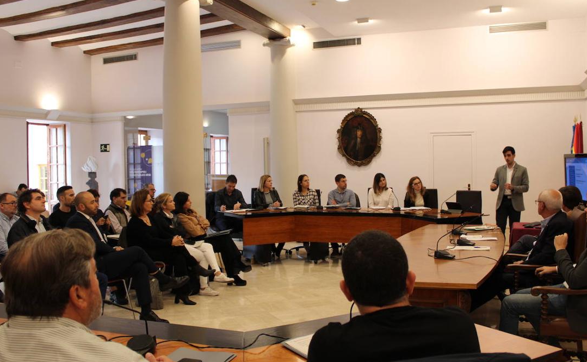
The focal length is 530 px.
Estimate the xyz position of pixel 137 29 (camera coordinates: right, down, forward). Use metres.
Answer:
(-3.30, -3.20, 11.19)

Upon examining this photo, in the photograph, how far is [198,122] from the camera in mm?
7734

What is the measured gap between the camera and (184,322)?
4.83 metres

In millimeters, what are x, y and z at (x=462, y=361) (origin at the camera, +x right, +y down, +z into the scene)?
(359, 383, 1112)

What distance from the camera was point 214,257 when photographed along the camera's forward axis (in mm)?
6089

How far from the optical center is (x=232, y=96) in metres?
11.7

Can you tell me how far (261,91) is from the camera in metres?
11.4

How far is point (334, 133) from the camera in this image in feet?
36.3

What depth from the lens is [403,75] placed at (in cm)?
1040

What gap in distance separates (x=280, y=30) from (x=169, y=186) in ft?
14.6

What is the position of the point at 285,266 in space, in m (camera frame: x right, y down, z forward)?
(-0.12, 1.21, 7.48)

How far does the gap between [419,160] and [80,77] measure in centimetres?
821

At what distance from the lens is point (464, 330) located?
1.44 metres

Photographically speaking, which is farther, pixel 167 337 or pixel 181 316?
pixel 181 316

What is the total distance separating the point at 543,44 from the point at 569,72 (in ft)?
2.18

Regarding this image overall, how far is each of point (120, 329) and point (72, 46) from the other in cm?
1182

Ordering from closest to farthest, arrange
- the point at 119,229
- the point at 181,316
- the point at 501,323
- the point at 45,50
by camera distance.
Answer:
the point at 501,323 → the point at 181,316 → the point at 119,229 → the point at 45,50

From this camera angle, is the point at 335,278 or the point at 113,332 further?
the point at 335,278

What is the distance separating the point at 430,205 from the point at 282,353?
22.4 ft

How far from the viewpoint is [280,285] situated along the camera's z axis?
6.25 metres

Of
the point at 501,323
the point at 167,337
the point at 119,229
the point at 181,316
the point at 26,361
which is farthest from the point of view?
the point at 119,229

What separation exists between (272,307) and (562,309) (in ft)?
9.36

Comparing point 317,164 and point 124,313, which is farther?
point 317,164
